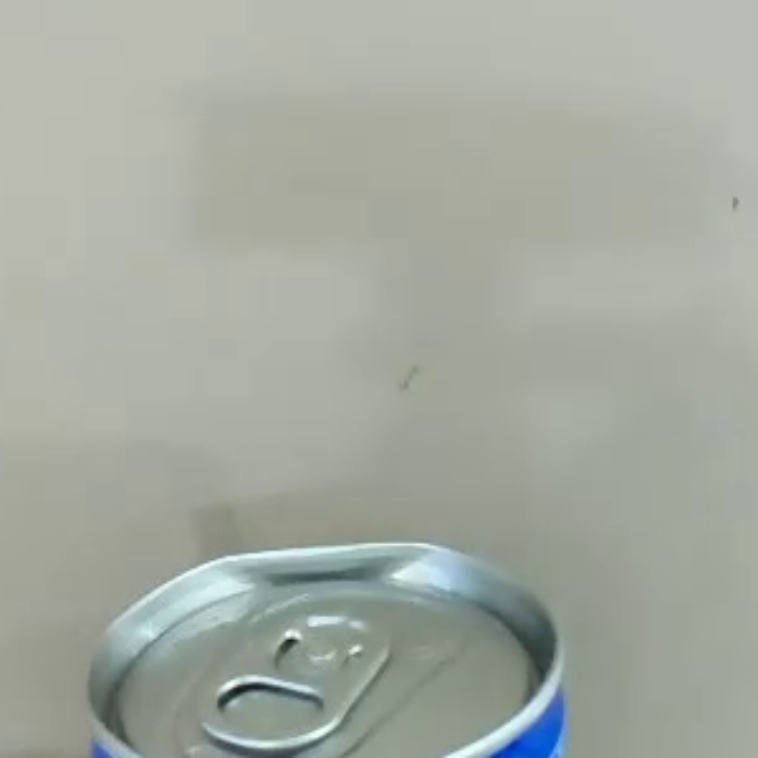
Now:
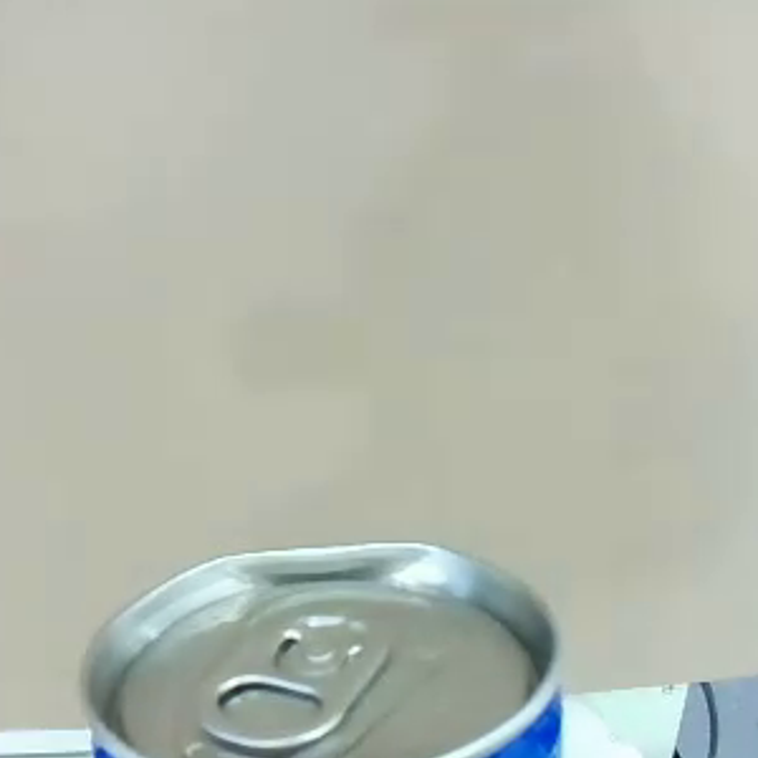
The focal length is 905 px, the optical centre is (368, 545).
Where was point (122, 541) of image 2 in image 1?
out of view
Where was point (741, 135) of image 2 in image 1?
out of view
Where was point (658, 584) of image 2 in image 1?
out of view
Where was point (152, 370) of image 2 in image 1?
out of view
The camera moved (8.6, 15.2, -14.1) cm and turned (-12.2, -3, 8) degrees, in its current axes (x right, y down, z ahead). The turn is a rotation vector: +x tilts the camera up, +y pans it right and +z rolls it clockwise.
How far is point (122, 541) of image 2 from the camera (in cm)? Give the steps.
In image 1: out of view, so can't triangulate
Depth by eye ~ 38.3 cm
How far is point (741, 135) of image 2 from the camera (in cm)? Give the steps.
In image 1: out of view, so can't triangulate
Depth by eye ~ 32.4 cm
